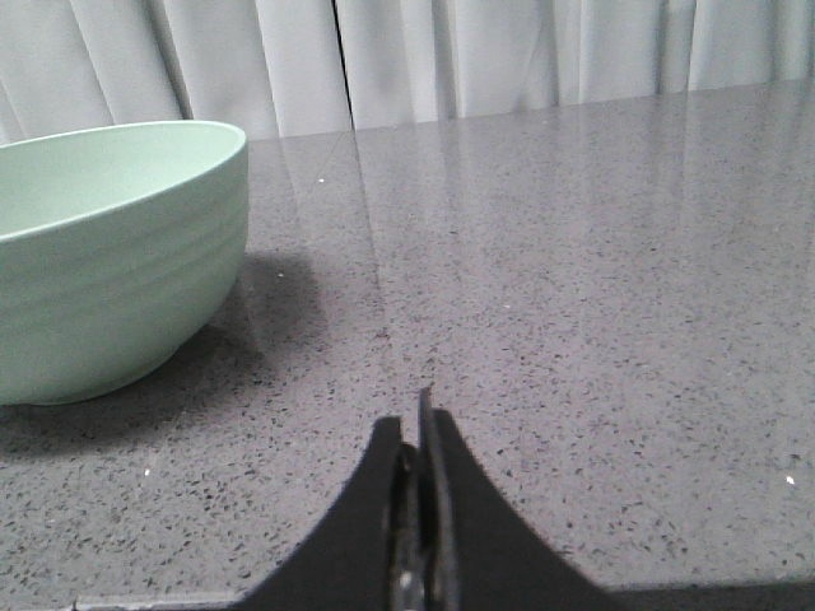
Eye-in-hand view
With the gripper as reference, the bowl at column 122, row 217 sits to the left.
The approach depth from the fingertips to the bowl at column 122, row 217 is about 12.1 cm.
